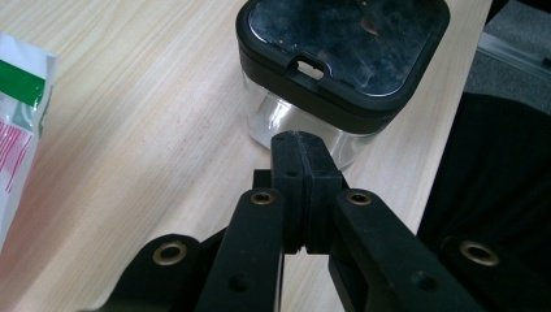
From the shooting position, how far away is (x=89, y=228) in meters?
0.160

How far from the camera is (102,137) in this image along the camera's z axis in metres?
0.181

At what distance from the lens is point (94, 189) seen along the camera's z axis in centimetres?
16.9

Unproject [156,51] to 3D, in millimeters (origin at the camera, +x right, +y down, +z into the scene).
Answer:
(-88, -78, 209)

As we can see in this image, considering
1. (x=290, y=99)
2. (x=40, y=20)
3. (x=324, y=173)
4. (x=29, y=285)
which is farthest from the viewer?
(x=40, y=20)

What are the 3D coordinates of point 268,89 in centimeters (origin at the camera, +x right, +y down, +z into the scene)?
(-0.3, -2.8, 11.8)

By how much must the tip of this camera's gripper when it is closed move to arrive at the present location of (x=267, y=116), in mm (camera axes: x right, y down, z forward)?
(-14, -22, 28)

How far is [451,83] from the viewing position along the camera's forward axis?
0.695ft

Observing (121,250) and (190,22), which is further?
(190,22)

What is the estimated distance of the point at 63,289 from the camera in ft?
0.487

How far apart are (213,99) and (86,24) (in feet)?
0.398

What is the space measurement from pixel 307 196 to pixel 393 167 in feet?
0.404

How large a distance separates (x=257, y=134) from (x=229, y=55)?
0.077m

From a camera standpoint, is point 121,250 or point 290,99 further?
point 121,250

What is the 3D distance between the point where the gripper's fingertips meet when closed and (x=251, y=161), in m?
0.073

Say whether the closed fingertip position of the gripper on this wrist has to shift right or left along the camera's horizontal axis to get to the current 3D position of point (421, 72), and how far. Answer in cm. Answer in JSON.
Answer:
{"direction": "right", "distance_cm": 4.6}

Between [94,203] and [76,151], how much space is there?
3.8 centimetres

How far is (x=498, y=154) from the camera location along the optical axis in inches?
11.38

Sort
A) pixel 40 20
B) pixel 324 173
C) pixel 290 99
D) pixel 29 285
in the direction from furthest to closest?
pixel 40 20, pixel 29 285, pixel 290 99, pixel 324 173

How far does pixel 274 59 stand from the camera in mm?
103

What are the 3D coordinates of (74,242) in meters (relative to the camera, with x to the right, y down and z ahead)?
(-0.113, 0.048, 0.157)

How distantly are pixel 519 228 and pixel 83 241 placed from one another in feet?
1.171

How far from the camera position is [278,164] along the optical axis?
0.282 feet

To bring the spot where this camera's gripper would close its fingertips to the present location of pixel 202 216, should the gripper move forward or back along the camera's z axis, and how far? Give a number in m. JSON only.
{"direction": "forward", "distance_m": 0.054}

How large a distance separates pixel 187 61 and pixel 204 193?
100 mm

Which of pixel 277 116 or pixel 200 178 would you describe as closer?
pixel 277 116

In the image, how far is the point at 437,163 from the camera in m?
0.186
